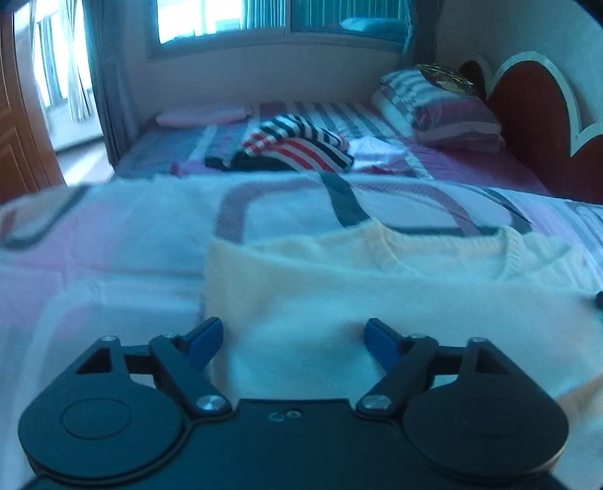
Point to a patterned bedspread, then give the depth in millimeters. column 94, row 264, 198 mm
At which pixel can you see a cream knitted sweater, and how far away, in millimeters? column 377, row 294, 185 mm
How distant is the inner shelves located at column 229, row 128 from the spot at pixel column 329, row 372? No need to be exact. I can't see the inner shelves here.
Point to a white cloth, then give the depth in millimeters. column 377, row 151, 899 mm
